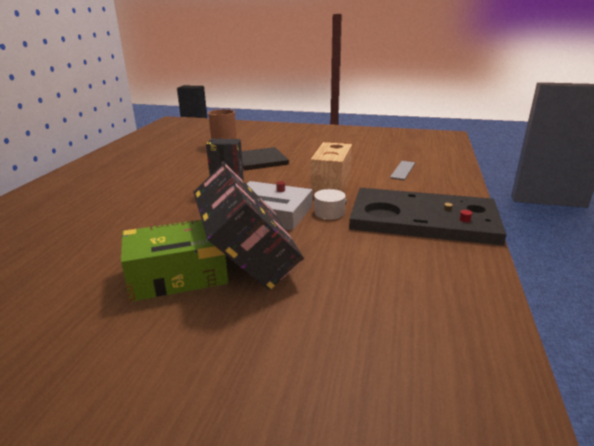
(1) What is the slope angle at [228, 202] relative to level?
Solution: 39°.
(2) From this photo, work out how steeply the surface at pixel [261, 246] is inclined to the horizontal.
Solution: 90°.
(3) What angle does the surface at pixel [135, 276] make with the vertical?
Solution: 0°.
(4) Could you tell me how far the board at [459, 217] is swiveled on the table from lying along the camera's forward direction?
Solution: 76°.
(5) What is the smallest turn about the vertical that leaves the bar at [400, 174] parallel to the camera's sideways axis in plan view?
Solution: 66°.
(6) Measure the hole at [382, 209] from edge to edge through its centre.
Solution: 46 millimetres.
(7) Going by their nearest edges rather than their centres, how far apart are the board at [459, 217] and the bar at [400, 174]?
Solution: 80 millimetres.
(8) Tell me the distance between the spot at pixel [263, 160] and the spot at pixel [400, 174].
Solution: 235 millimetres.
